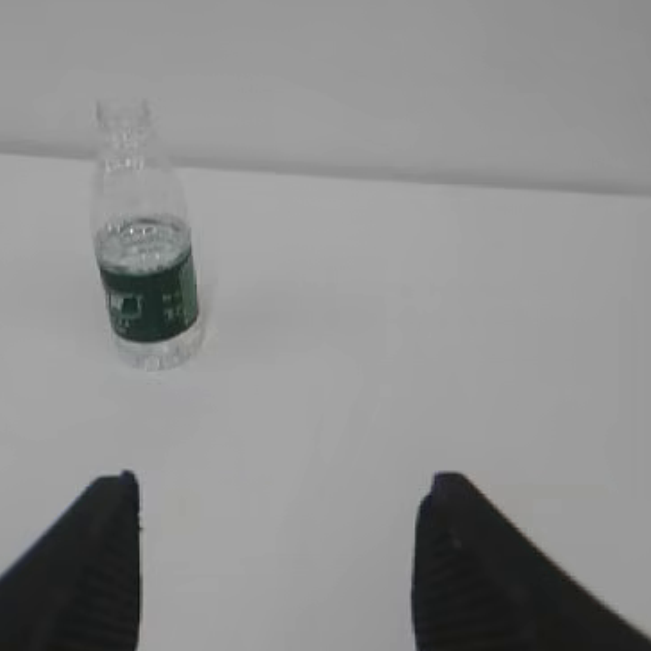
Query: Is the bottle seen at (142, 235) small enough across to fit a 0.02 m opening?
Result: No.
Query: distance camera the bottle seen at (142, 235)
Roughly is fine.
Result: 52 cm.
